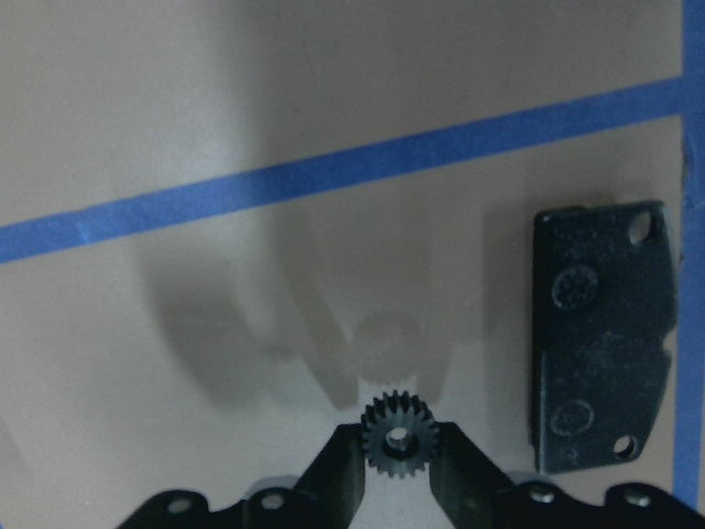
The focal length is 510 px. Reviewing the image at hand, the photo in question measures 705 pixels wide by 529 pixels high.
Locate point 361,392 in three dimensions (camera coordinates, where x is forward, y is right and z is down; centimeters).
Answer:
(16.4, 0.2, 4.0)

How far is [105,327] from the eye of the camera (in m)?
0.150

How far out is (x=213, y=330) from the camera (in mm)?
152

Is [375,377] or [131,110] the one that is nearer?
[131,110]

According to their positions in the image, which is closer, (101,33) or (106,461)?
(101,33)

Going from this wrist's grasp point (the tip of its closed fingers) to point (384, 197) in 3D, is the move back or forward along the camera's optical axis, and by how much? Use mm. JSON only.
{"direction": "back", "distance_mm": 19}

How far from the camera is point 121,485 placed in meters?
0.170

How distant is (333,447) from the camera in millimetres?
137

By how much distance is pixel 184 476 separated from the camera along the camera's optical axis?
0.170m

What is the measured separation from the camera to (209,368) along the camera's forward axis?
157 millimetres

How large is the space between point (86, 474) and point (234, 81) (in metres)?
0.134

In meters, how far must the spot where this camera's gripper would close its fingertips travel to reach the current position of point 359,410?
0.016

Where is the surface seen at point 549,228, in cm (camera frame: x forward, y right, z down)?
(13.9, 5.3, -1.0)

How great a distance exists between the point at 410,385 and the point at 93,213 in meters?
0.106

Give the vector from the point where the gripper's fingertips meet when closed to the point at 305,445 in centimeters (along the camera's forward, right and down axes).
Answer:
(0.9, -2.9, 0.2)

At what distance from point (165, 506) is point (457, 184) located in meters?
0.106

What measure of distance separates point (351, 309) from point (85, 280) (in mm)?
76

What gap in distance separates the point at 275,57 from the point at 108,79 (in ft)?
0.137

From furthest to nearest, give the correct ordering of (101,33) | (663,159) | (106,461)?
(106,461), (663,159), (101,33)

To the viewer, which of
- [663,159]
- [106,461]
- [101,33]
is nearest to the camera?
[101,33]

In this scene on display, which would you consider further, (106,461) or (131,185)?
(106,461)

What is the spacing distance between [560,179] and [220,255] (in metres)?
0.098

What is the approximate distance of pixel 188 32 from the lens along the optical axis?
0.124m

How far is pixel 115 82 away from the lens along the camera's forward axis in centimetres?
12.7

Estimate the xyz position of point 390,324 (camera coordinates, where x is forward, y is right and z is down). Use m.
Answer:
(0.156, 0.011, 0.018)

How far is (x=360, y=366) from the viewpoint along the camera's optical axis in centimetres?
16.0

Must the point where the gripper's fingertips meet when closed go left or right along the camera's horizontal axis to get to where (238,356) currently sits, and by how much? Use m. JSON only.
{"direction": "left", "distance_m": 0.048}
